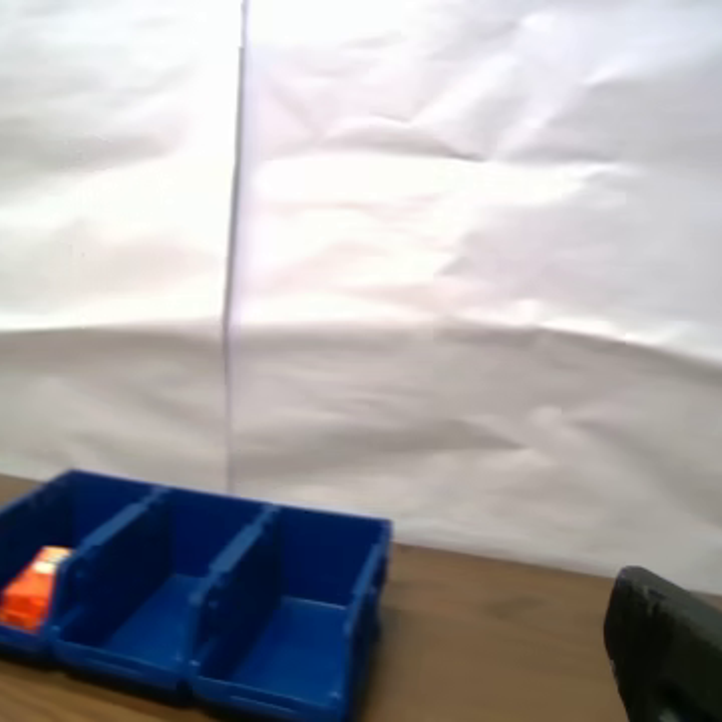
(1) To turn away from the orange candy located at column 21, row 610, should the wrist camera pan right or left?
Solution: right
(2) To centre the blue three-compartment tray located at column 217, row 594 in the next shot, should the wrist yaw left or right?
Solution: left
